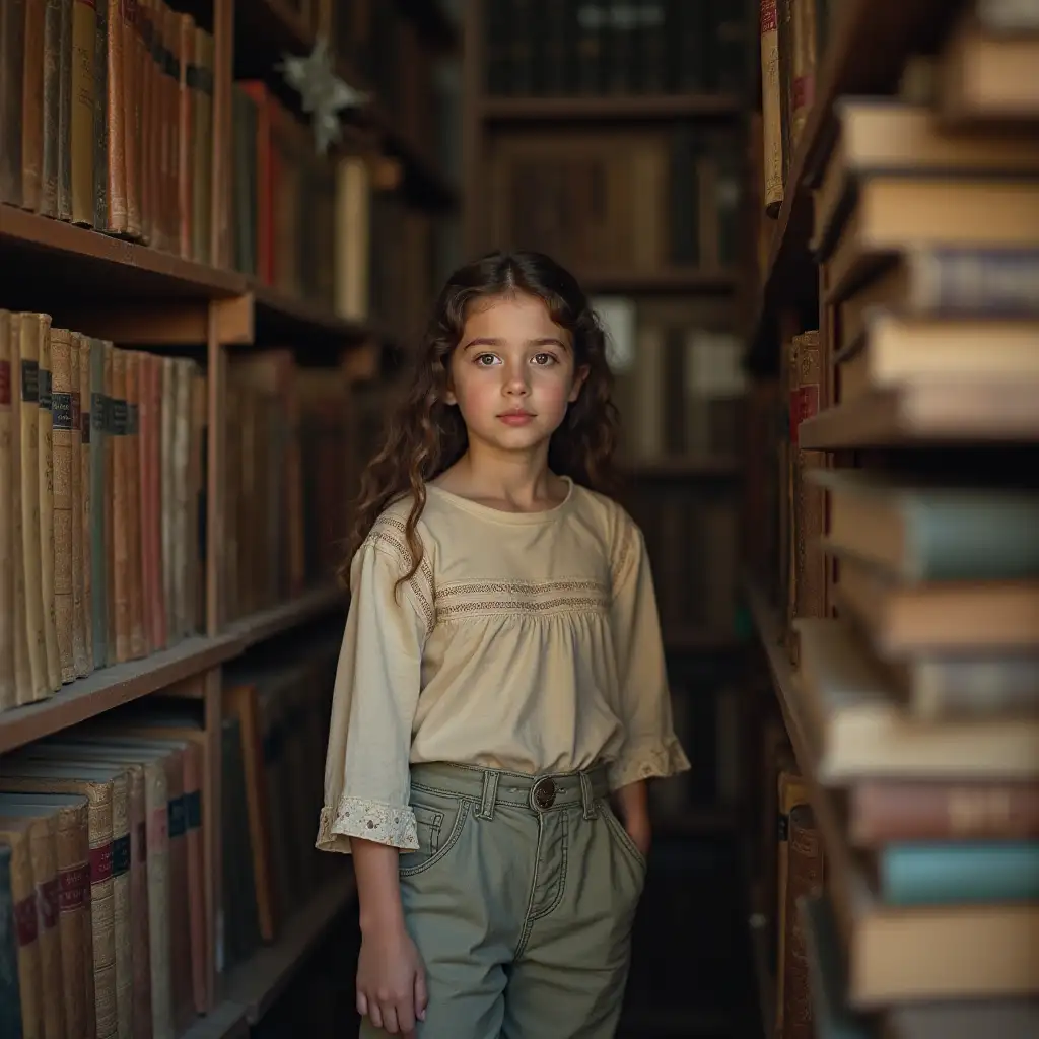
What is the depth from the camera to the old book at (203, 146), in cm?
168.8
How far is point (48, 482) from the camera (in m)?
1.280
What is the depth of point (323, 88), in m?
2.201
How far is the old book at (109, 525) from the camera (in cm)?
145.3
